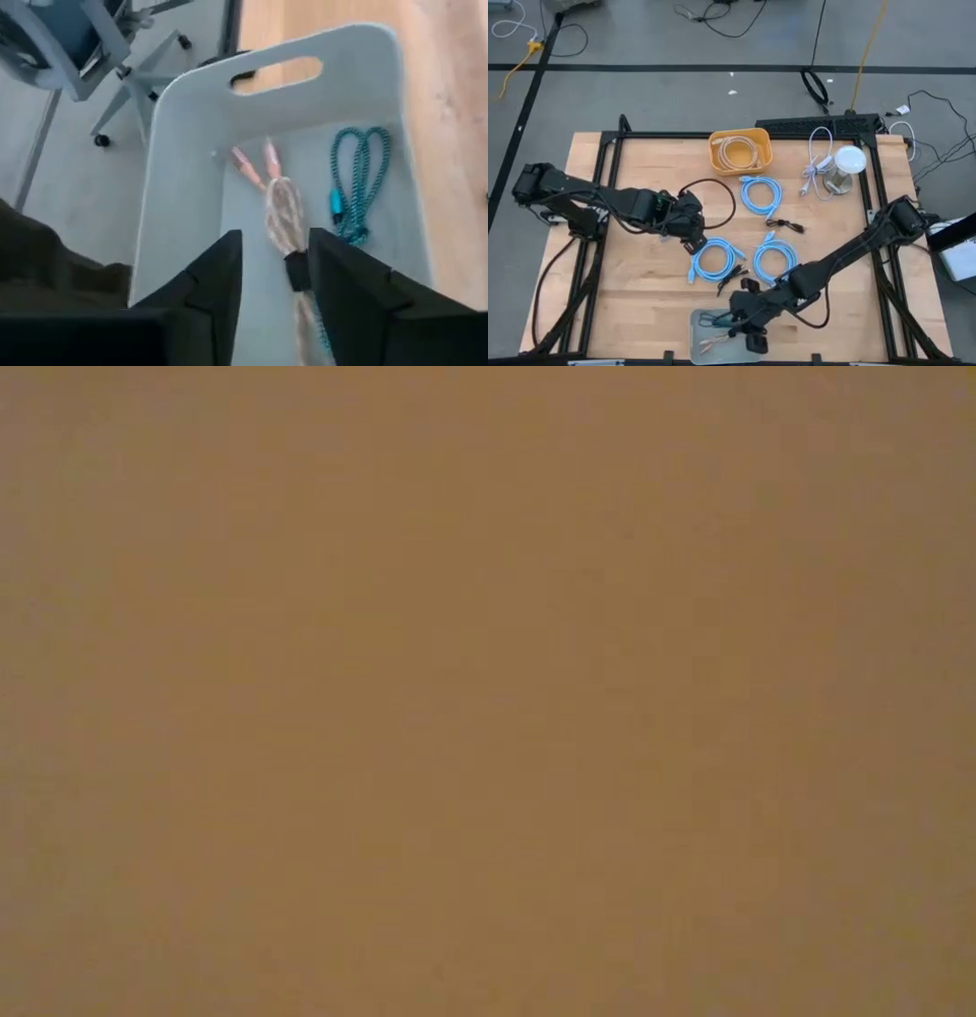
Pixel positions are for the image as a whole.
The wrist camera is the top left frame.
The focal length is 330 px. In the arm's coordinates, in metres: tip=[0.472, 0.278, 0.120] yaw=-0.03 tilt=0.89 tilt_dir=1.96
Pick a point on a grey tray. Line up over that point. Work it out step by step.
Grey tray: pixel (182, 153)
Spot straight below the gripper: (340, 282)
Gap right in the image ≈ -0.077 m
Gap up in the image ≈ 0.077 m
Image right, in the arm's axes = (cos(yaw), sin(yaw)) = (cos(-0.03), sin(-0.03)) = (1.000, -0.030)
Image up, in the arm's axes = (-sin(yaw), cos(yaw)) = (0.030, 1.000)
Move = gap right × image right + gap up × image up = -0.077 × (1.000, -0.030) + 0.077 × (0.030, 1.000) = (-0.075, 0.079) m
Target = tip + move = (0.472, 0.278) + (-0.075, 0.079) = (0.397, 0.357) m
Distance to move = √((-0.075)² + 0.079²) = 0.109 m
Lined up to begin with (within 0.02 m)? 0.109 ≥ 0.02, so no
